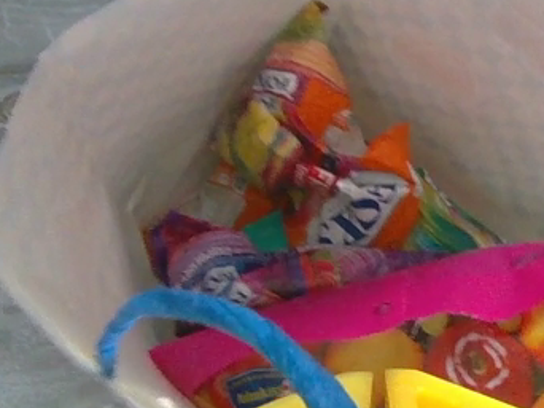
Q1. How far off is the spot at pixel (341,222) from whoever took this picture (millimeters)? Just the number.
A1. 328

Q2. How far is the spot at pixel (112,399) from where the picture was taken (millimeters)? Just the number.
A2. 416

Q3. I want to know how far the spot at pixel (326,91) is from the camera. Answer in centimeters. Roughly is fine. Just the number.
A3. 33

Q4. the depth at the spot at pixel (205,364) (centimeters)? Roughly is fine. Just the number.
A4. 26

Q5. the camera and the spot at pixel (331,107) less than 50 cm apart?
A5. Yes.

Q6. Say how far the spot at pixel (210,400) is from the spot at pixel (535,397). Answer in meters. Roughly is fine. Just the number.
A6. 0.12

